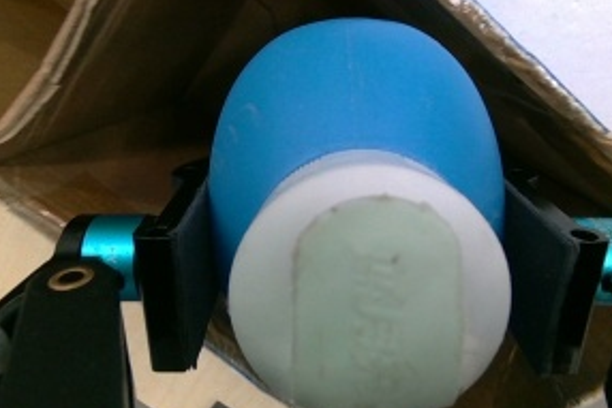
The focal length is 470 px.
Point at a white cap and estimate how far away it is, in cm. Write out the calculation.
Position in the image: (369, 278)
Endpoints: (255, 218), (481, 369)
Size in pixels = √((481 - 255)² + (369 - 218)²) = 272 px
Real size ≈ 3.8 cm
Depth = focal length × real size / size in pixels = 470 × 3.8 / 272 = 6.6 cm
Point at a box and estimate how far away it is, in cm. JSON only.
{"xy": [41, 35], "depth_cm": 19.7}
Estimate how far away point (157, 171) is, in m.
0.167
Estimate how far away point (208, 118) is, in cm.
26.6
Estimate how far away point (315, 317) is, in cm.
6.3
